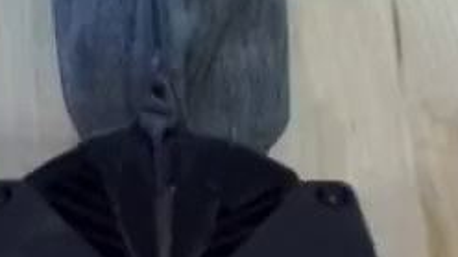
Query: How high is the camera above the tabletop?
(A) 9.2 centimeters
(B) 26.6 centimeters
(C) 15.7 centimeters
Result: B
